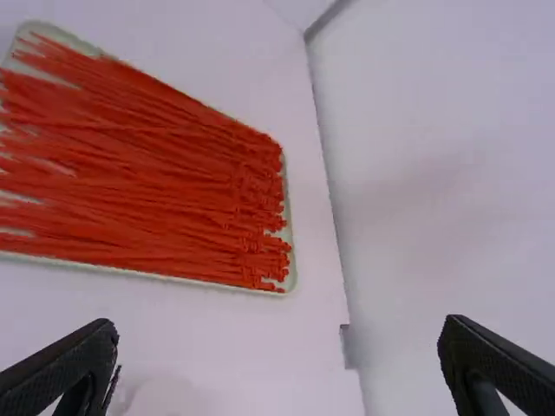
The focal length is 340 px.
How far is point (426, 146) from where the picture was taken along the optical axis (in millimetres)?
559

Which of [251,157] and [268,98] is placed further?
[268,98]

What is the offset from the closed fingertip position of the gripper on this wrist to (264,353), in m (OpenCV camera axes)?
(-0.017, 0.135, 0.312)

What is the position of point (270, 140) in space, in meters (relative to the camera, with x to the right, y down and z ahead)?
(-0.014, -0.117, 0.559)

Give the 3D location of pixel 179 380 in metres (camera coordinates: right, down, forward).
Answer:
(-0.095, 0.162, 0.326)

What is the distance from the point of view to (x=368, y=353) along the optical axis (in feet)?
1.749

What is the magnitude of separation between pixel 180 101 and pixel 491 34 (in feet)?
1.607

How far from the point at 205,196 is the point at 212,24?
0.351m

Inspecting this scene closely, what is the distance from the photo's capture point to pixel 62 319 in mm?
279

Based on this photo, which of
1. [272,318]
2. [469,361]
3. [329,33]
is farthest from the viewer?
[329,33]

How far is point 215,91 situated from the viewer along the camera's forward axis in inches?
20.65

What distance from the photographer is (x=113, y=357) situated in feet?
0.310

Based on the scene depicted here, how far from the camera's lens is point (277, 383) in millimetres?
404

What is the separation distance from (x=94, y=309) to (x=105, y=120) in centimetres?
19.9

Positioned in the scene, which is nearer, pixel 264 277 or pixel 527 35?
pixel 264 277

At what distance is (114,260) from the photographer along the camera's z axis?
32.0cm

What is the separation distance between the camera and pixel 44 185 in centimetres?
30.3

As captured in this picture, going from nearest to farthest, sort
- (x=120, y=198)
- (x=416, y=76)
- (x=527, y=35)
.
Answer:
(x=120, y=198) → (x=527, y=35) → (x=416, y=76)

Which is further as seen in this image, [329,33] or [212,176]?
[329,33]

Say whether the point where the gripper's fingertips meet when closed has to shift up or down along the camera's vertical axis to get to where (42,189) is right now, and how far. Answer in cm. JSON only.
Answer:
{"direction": "up", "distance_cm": 5.5}

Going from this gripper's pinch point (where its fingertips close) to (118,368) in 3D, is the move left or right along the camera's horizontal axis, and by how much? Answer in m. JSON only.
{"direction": "left", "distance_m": 0.140}

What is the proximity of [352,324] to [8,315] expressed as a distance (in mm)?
465

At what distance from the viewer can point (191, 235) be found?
1.266 ft

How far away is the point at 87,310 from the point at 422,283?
0.434 metres

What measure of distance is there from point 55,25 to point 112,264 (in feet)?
0.906

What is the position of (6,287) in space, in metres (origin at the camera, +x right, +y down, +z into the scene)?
(-0.212, 0.059, 0.263)

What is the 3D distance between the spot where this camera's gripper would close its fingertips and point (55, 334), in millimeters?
262
